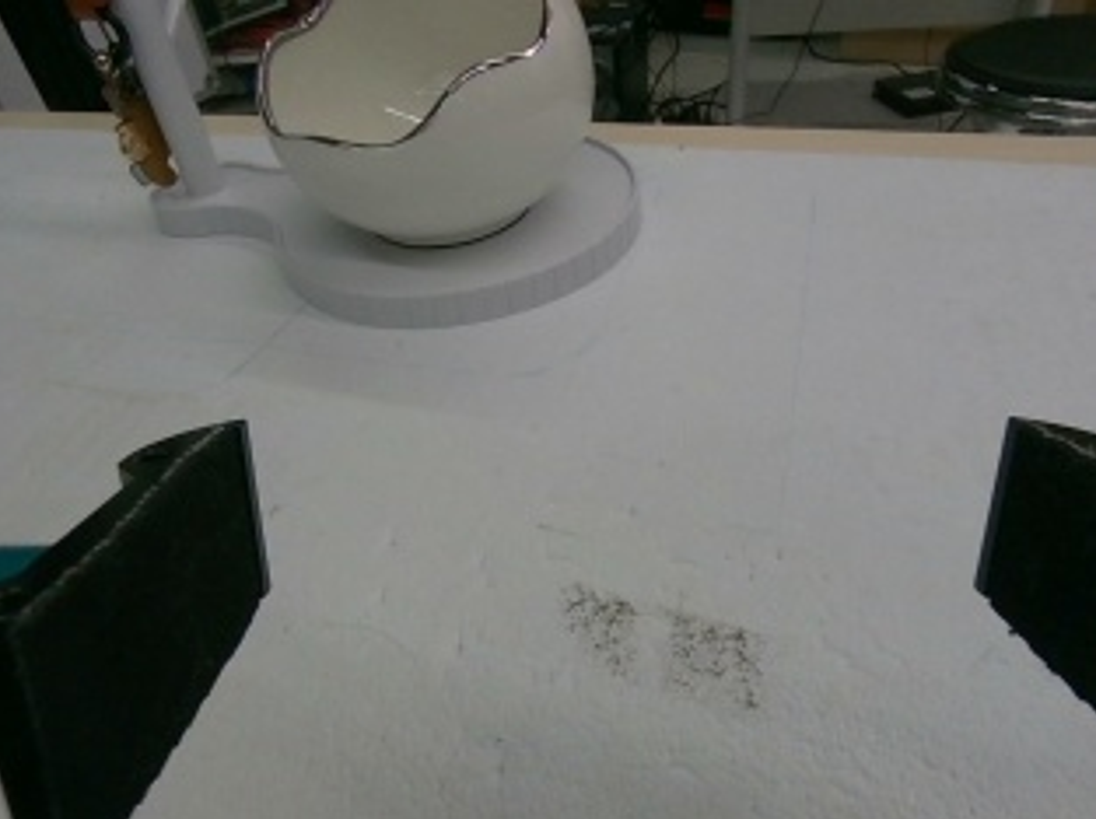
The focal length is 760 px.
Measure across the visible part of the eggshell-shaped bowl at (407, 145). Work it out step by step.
Actual size ≈ 12.5 cm
Edge pixels: (264, 122), (586, 122)
Apparent size = 586 - 264 = 322 px
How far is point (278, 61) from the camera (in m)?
0.31
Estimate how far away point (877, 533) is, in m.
0.21
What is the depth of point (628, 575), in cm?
20.4
